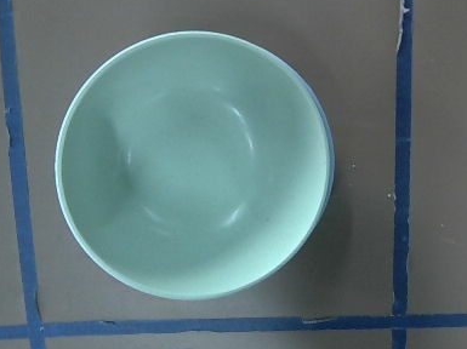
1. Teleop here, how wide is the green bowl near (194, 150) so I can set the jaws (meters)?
~0.137 meters
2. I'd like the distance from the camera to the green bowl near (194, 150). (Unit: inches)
~13.3 inches
